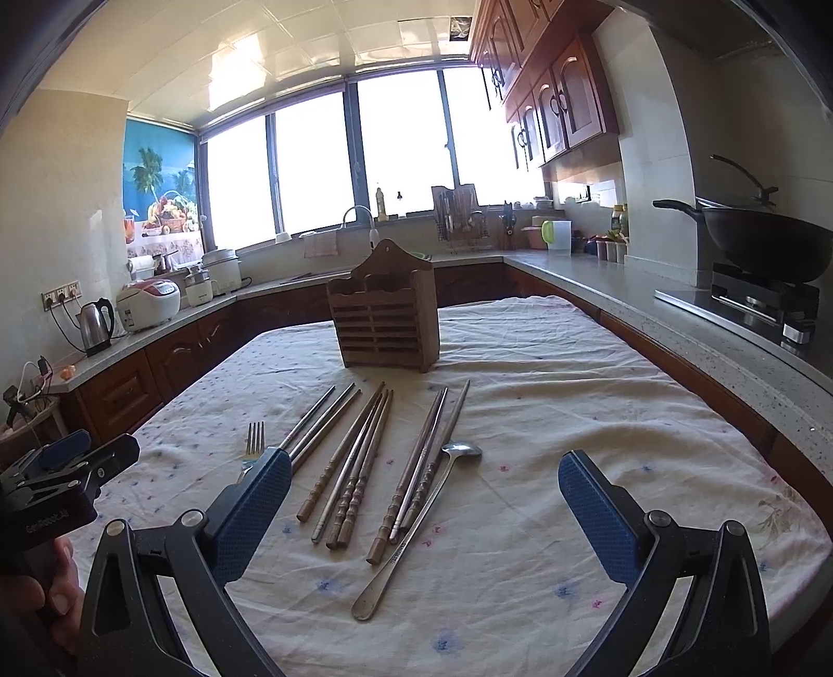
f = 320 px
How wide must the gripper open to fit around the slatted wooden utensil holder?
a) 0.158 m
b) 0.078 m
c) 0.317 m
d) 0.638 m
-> a)
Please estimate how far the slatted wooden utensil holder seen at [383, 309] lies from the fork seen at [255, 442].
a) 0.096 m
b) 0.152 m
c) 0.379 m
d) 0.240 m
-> d)
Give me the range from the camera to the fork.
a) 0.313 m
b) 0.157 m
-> a)
